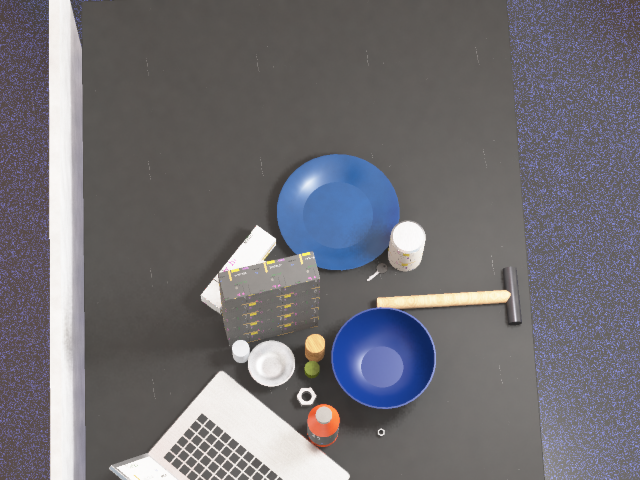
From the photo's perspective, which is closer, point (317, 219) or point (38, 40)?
point (317, 219)

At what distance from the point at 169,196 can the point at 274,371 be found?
41.0 centimetres

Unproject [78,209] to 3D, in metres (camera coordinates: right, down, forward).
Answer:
(-0.491, -0.062, 4.144)

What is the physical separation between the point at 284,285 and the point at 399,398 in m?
0.383

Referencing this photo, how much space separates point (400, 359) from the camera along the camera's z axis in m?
3.886

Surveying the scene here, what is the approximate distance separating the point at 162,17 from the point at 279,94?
289mm

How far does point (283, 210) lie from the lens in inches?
155.89

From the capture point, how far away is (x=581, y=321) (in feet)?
15.389

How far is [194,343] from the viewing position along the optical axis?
3.894 m

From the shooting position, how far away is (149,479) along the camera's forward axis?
369.0 centimetres

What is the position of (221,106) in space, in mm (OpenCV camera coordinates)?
(-196, -265, 4047)

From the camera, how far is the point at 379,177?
398.2 centimetres

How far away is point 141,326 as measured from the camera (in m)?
3.903

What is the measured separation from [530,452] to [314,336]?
462mm

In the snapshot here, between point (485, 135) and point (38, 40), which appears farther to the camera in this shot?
point (38, 40)

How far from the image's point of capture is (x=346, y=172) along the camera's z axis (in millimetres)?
3995

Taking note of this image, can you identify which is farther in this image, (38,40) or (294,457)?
(38,40)
